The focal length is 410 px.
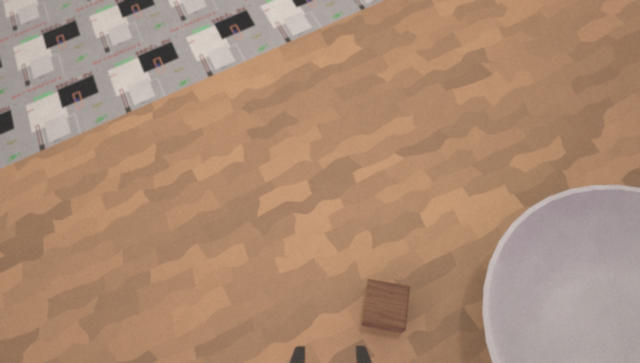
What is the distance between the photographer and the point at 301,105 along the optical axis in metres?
0.358

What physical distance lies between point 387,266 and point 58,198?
0.892 feet

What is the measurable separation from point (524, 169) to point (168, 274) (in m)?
0.281

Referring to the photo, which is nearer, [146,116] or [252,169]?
[252,169]

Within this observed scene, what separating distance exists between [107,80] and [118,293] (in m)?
1.130

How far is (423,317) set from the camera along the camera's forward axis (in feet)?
0.917

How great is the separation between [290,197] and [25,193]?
0.224 metres

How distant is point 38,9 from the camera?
1.393 meters

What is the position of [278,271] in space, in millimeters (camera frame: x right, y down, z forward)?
(-31, 66, 300)

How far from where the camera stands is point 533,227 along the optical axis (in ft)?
0.858

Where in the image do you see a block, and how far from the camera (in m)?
[386, 305], 0.258 m

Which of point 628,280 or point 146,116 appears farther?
point 146,116

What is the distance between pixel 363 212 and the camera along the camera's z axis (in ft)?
1.028

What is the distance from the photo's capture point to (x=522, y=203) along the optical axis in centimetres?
30.7

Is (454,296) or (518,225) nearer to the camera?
(518,225)

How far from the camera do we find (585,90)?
13.45 inches

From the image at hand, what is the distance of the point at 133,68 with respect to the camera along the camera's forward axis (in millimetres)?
1255

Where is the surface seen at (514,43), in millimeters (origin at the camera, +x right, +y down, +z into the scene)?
(173, -123, 367)

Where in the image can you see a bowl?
(567,280)
